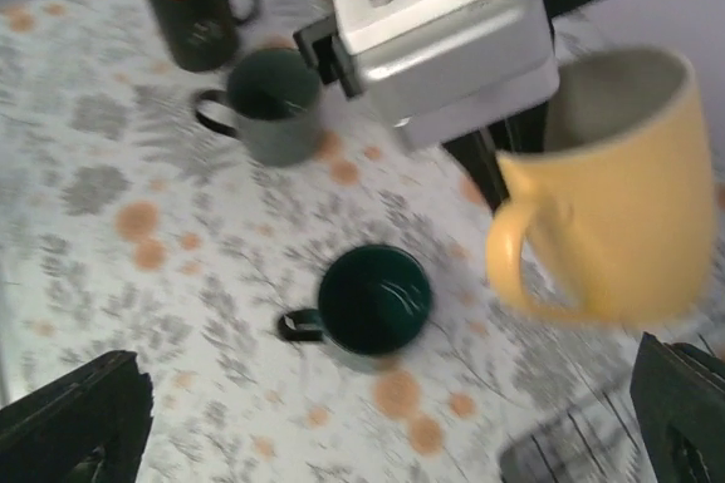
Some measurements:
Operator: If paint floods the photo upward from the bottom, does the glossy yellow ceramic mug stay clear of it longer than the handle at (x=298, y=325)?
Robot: yes
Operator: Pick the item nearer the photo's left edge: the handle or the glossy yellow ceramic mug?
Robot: the handle
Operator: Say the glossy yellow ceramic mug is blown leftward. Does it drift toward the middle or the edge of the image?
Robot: the middle
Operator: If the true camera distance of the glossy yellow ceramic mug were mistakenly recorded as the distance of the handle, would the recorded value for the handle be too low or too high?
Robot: too low
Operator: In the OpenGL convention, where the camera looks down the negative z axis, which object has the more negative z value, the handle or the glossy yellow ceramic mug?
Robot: the handle
